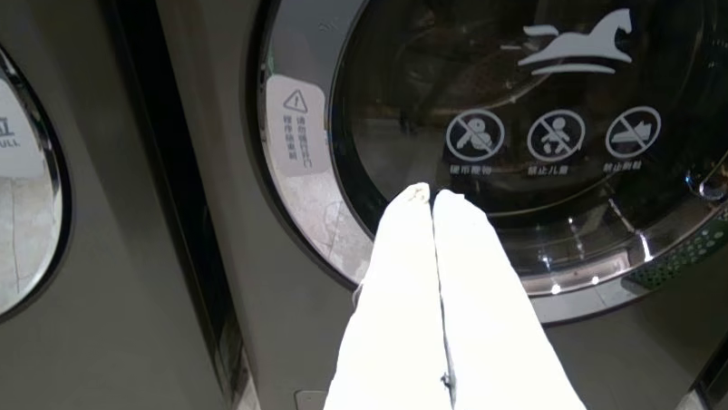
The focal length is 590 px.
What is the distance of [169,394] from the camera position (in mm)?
825

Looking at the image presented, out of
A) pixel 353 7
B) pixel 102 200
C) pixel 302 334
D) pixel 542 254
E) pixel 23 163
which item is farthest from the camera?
pixel 302 334

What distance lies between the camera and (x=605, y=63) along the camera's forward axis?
1.692 feet

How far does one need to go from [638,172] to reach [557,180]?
8.2 centimetres

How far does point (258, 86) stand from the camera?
0.513m

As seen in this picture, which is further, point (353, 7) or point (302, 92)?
point (302, 92)

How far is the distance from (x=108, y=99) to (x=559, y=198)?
1.441 feet

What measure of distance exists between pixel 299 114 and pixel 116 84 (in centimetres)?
16.6

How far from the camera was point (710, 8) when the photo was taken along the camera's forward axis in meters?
0.489

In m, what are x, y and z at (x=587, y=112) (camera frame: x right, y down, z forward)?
(0.202, -0.083, 0.542)

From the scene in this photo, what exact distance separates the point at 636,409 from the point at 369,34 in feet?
2.369

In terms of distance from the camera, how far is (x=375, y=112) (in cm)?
54.3

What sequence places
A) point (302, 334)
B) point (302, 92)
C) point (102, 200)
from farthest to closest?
point (302, 334), point (102, 200), point (302, 92)

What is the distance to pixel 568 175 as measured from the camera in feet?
1.917

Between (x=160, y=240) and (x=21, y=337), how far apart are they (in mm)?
232

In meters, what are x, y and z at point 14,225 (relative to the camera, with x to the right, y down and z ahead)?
(-0.347, 0.020, 0.599)

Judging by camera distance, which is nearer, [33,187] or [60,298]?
[33,187]

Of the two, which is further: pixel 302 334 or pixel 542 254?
pixel 302 334

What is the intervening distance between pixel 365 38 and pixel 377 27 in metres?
0.013

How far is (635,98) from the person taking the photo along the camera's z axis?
537 mm

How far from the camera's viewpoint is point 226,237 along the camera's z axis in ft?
2.110

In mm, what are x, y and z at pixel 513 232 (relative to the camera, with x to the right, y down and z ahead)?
(160, 29, 638)

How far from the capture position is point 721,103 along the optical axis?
54.8 cm
